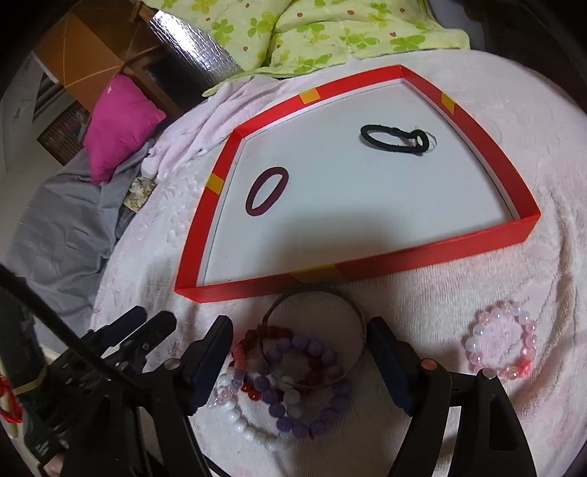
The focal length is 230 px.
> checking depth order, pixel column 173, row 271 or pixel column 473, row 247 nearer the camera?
pixel column 473, row 247
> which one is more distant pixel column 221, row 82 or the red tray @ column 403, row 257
pixel column 221, row 82
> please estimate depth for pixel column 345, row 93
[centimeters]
23.8
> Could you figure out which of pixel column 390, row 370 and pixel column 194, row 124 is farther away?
pixel column 194, row 124
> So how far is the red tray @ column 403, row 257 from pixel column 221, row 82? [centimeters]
73.6
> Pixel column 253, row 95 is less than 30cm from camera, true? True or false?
False.
